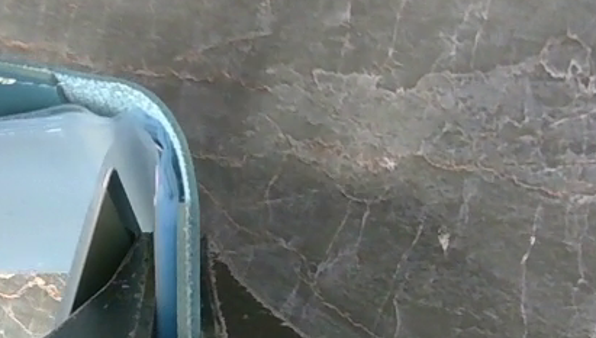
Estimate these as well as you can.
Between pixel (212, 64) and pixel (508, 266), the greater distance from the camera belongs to pixel (212, 64).
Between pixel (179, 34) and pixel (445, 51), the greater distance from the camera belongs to pixel (179, 34).
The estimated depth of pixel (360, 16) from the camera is 7.5 inches.
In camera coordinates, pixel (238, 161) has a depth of 7.8 inches.
